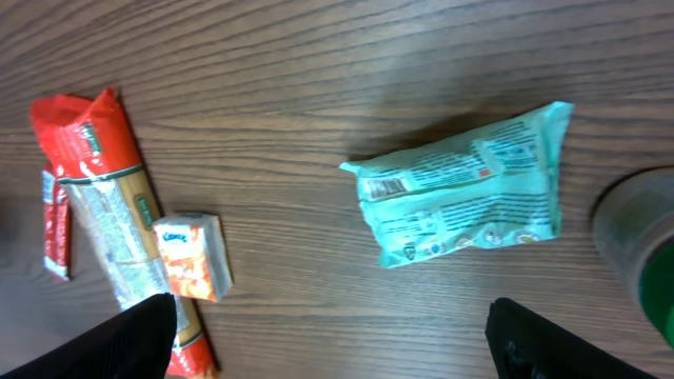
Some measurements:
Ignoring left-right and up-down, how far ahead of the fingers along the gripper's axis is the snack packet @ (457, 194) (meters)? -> 0.109 meters forward.
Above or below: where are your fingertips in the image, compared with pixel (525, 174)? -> In the image, the fingertips are below pixel (525, 174).
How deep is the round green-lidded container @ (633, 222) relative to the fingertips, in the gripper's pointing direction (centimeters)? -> 6.9 centimeters ahead.
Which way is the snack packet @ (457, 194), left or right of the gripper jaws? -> Right, judging by the image.
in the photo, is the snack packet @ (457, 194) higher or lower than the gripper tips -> In the photo, the snack packet @ (457, 194) appears higher than the gripper tips.
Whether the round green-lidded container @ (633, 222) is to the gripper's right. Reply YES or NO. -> YES
